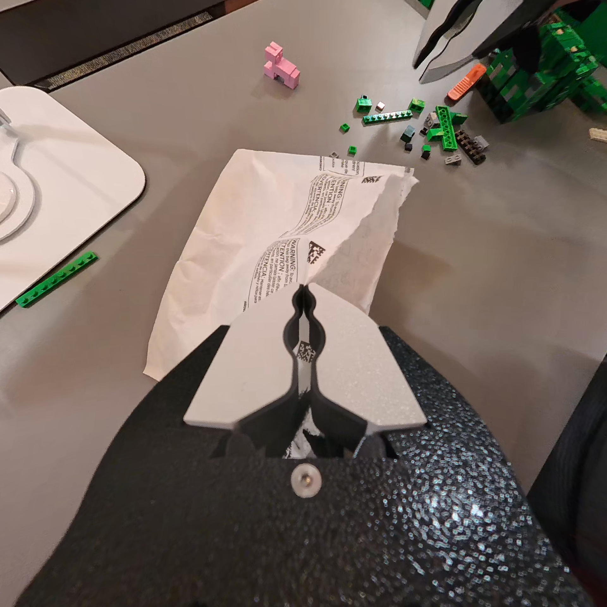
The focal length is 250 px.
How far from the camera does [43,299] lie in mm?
206

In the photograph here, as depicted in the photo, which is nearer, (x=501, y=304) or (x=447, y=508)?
(x=447, y=508)

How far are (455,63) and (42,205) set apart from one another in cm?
40.1

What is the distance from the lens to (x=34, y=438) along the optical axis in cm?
18.3

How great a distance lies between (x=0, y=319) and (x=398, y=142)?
0.416m

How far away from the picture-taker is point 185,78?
280 millimetres

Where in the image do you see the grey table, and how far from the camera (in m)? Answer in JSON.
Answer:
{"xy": [476, 295], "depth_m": 0.265}

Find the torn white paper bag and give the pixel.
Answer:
(269, 236)

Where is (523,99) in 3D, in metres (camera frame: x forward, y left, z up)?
(0.304, -0.263, 0.243)

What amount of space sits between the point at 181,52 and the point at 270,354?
385mm

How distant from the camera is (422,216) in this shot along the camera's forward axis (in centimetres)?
28.0

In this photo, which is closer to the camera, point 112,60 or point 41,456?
point 41,456

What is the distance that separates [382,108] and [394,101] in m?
0.022

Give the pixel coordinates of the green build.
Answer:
(538, 75)

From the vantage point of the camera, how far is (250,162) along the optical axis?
253 millimetres

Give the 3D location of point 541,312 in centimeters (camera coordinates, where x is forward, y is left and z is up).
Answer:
(27.1, -25.3, -1.0)

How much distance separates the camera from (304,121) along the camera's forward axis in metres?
0.289

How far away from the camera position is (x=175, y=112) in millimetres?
268

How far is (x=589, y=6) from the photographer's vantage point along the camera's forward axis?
363 millimetres
